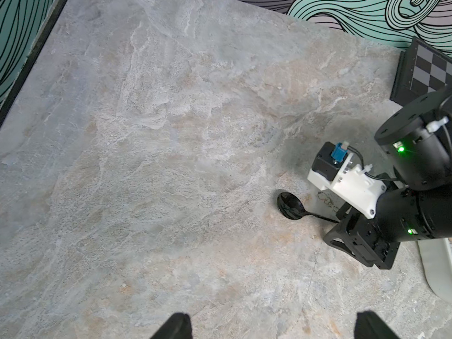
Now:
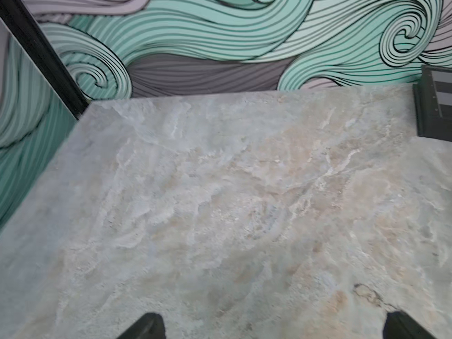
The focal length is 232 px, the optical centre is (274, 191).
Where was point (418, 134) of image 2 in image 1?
[390, 97]
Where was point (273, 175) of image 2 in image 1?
[274, 100]
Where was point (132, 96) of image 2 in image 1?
out of view
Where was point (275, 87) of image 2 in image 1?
[285, 11]
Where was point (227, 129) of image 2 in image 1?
[238, 42]
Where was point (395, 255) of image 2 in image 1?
hidden
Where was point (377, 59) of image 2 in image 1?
[381, 16]
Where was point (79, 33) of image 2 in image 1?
out of view
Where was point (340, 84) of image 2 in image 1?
[344, 29]
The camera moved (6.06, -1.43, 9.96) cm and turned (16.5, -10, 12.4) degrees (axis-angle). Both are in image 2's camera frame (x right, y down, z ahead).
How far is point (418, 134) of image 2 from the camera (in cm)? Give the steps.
Same point in image 1: (390, 97)
Lens distortion: small, but non-square pixels can throw off triangulation
Depth ≈ 42.3 cm
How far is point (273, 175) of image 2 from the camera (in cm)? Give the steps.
Same point in image 1: (274, 100)
Lens distortion: small, but non-square pixels can throw off triangulation
Depth ≈ 36.9 cm
